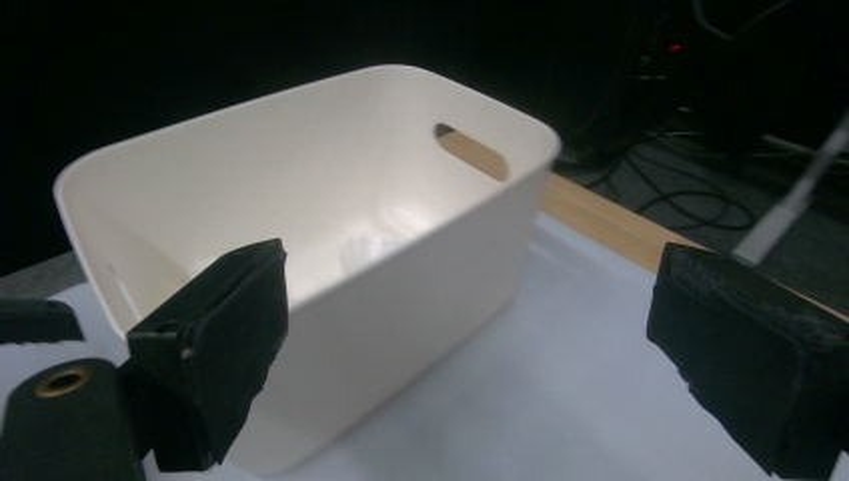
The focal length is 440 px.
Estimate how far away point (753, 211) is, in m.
1.438
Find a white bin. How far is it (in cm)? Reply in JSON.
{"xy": [317, 167], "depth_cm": 36.8}
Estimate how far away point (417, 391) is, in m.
0.303
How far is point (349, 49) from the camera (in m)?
1.308
